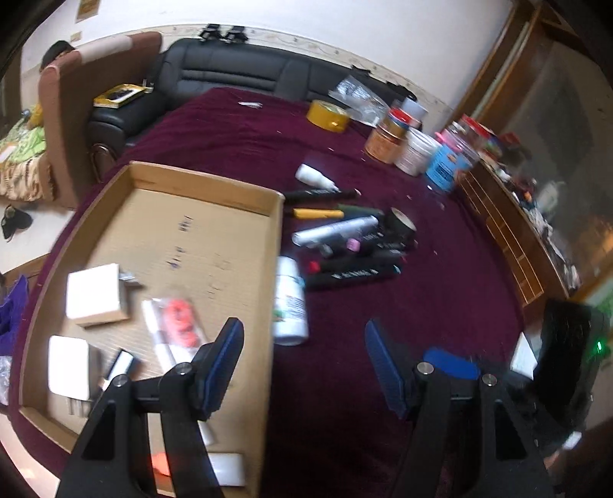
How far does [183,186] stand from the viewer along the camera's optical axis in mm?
249

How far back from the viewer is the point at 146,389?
0.063 meters

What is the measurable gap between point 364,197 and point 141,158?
37.4cm

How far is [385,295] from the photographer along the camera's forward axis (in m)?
0.280

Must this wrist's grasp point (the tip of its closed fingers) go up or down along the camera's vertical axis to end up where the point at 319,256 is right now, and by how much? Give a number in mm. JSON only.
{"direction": "up", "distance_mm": 37}

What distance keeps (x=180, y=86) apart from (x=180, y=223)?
4.621ft

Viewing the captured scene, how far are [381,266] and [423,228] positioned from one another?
187 millimetres

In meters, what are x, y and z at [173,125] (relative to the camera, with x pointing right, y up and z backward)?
(-0.245, 0.250, -0.343)

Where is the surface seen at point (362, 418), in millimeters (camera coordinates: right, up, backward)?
(55, -152, -181)

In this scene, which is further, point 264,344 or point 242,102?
point 242,102

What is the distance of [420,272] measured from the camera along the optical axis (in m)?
0.329

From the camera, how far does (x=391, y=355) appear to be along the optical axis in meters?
0.083

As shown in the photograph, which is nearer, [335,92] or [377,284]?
[377,284]

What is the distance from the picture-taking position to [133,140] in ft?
2.702

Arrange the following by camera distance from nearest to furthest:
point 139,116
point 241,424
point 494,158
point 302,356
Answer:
1. point 241,424
2. point 302,356
3. point 139,116
4. point 494,158

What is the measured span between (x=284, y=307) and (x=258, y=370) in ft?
0.183

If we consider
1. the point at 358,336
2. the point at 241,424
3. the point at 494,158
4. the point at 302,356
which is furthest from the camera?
the point at 494,158

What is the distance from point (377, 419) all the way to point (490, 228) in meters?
1.213

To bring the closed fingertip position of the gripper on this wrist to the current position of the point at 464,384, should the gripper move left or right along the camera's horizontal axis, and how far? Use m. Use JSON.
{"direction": "right", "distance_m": 0.060}

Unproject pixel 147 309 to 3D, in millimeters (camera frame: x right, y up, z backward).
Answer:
(-132, -43, -163)

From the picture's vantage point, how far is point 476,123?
377 mm

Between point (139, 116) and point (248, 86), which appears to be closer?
point (139, 116)

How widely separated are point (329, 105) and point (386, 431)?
696mm

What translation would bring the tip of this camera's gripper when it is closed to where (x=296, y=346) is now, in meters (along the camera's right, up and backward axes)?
(-0.007, -0.047, -0.077)

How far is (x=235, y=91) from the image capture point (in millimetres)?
538

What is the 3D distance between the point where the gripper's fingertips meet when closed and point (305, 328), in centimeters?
6.5

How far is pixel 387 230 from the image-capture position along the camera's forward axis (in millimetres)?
343
